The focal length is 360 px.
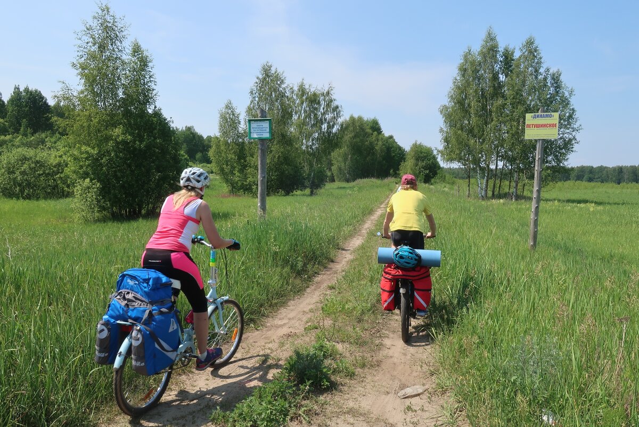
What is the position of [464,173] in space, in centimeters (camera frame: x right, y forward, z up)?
(1603, 4028, 443)

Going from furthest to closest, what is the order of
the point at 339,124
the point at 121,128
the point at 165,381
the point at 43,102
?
the point at 43,102, the point at 339,124, the point at 121,128, the point at 165,381

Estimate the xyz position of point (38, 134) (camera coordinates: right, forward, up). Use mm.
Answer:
(-44591, 57562, 12487)

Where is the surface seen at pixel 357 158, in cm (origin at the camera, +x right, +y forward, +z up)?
(700, 6681, 1018)

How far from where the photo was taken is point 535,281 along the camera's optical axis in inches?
180

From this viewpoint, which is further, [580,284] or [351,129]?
[351,129]

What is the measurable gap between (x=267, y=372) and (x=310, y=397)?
26.5 inches

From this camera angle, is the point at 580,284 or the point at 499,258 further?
the point at 499,258

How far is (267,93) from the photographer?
33969 millimetres

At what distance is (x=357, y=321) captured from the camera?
191 inches

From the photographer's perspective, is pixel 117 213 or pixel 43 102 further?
pixel 43 102

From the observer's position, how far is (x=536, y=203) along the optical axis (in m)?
7.80

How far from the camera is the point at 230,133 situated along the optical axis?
38312 mm

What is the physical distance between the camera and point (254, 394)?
3092 mm

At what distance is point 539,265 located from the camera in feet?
16.7

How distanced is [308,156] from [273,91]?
33.4ft

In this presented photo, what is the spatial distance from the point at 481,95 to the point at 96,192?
103 feet

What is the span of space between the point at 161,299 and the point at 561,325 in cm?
340

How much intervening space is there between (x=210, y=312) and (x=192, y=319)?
19cm

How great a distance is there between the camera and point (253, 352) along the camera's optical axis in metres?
4.15

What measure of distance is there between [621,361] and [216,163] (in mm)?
39402

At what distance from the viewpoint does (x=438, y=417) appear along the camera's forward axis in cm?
293

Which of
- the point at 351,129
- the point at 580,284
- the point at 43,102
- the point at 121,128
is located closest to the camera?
the point at 580,284
